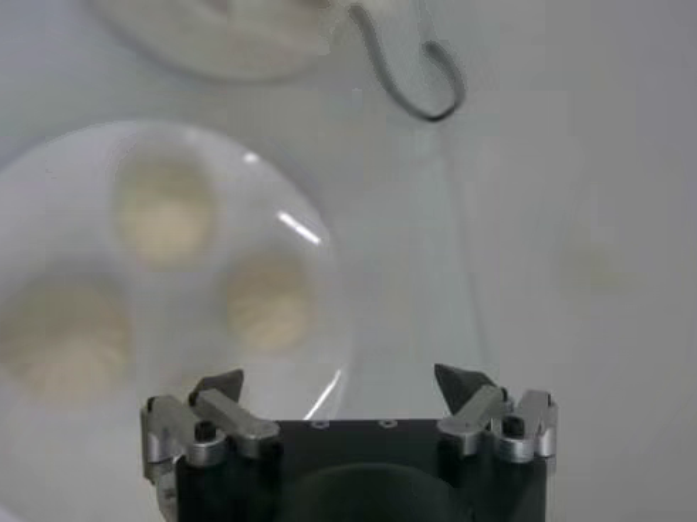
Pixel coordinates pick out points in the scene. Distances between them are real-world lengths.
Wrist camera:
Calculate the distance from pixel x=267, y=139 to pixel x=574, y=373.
39.1 cm
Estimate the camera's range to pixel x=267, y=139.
44.2 cm
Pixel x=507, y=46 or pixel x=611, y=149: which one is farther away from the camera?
Pixel x=507, y=46
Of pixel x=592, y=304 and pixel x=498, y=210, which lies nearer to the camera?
Pixel x=592, y=304
